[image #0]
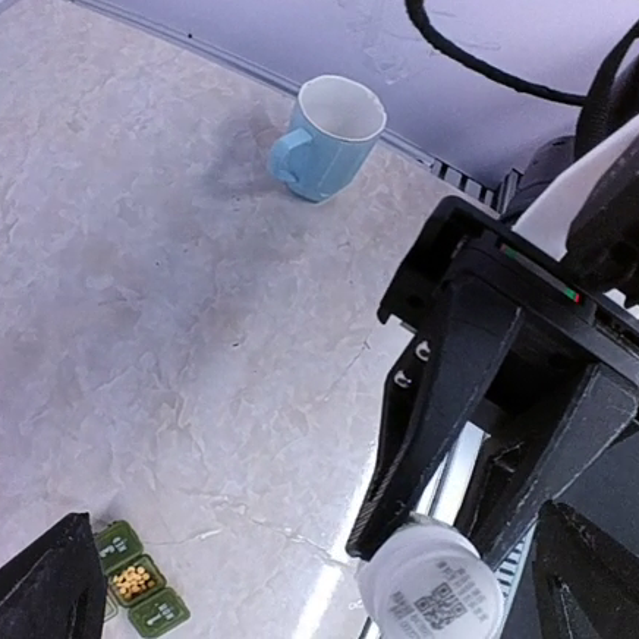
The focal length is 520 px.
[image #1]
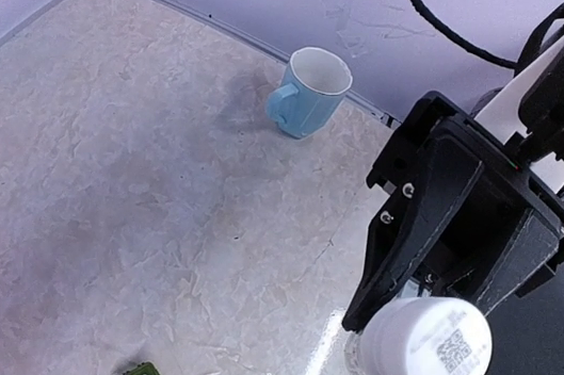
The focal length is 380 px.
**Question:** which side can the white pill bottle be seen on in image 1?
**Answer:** right

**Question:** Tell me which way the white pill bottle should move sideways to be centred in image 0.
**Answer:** left

